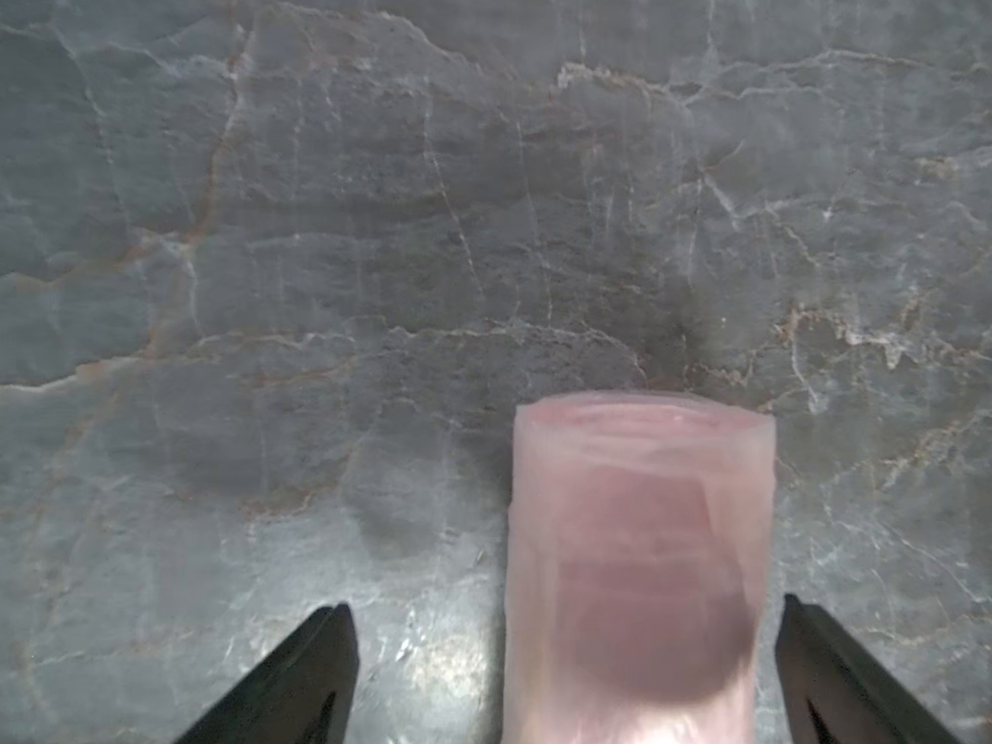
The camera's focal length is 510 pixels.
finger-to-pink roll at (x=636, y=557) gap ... 2.4 centimeters
